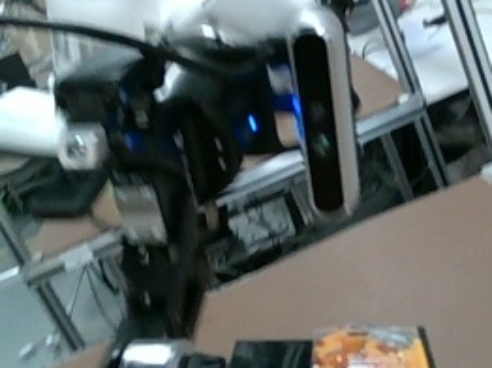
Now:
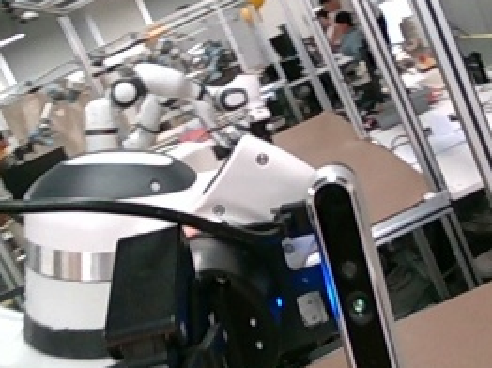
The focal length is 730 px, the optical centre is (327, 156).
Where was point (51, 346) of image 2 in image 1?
moved
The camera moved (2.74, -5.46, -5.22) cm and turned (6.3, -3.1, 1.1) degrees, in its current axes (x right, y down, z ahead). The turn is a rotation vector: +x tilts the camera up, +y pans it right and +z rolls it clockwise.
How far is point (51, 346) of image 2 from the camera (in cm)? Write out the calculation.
Match in image 1: it moved, so can't triangulate
Depth ≈ 44.6 cm
